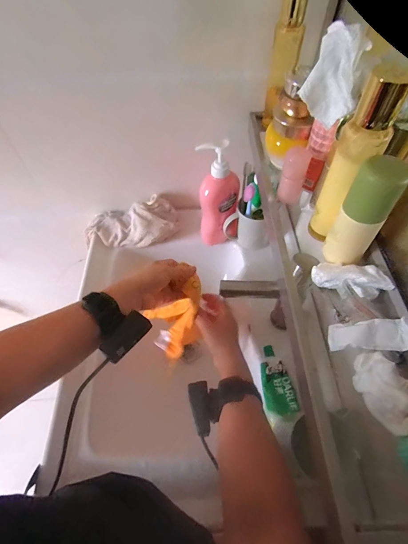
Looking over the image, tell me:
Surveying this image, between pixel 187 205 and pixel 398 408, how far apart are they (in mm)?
601

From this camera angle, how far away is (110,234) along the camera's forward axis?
706mm

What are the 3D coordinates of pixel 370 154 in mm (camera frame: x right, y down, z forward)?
(154, -109, 276)

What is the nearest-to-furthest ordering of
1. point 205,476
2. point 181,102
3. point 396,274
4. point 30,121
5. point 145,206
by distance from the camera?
point 396,274, point 205,476, point 145,206, point 30,121, point 181,102

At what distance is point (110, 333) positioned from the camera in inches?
15.83

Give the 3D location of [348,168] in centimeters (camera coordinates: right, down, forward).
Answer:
(14.0, -10.1, 29.1)

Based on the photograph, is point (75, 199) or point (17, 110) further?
point (75, 199)

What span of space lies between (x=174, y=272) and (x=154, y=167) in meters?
0.64

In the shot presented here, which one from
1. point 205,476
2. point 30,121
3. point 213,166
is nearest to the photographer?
point 205,476

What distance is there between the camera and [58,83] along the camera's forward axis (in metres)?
0.76

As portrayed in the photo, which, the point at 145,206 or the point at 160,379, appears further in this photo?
the point at 145,206

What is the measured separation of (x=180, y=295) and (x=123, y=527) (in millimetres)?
321

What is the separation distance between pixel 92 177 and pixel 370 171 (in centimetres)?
92.3

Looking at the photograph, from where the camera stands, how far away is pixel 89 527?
0.28m

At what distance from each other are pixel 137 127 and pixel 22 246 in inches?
21.18

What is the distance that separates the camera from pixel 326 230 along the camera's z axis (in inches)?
13.99

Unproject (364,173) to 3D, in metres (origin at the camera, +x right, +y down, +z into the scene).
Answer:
(0.146, -0.090, 0.272)

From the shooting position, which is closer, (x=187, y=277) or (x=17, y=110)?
(x=187, y=277)

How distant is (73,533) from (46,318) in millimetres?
222

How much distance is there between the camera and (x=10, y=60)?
672 mm

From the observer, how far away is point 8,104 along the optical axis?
0.74 m

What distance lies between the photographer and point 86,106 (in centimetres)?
82.8

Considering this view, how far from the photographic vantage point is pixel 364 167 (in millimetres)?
272
